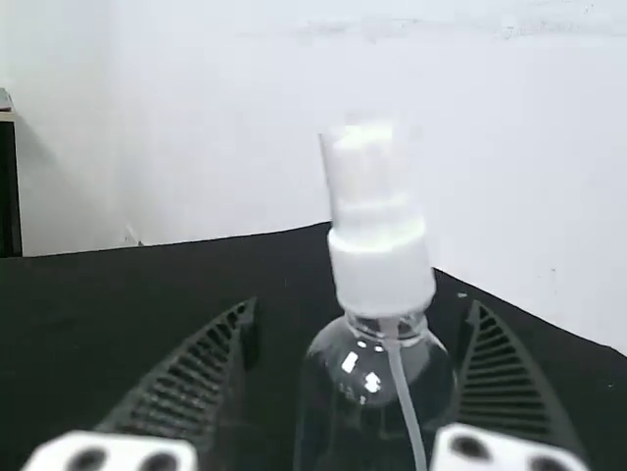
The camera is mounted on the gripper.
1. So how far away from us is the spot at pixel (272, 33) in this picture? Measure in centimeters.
60.5
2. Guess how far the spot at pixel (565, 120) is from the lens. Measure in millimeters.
355
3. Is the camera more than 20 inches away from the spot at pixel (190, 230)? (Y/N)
Y
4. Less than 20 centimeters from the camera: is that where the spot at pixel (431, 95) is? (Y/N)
N
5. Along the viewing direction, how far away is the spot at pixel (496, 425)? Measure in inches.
3.2
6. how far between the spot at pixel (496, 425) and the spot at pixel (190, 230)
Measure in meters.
0.912
